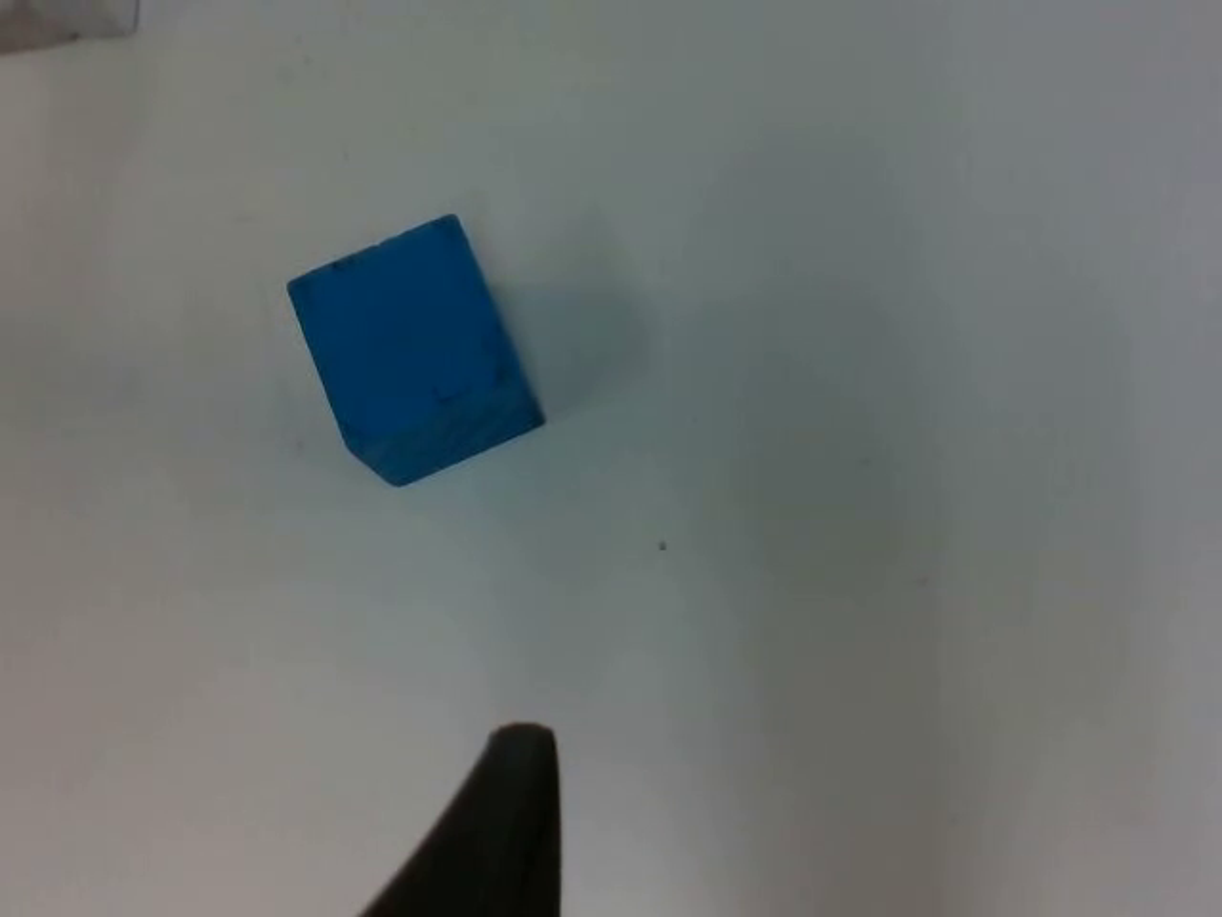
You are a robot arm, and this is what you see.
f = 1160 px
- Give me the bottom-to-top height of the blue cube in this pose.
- 50 millimetres.
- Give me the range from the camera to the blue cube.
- 300 millimetres.
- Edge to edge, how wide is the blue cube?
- 48 millimetres.
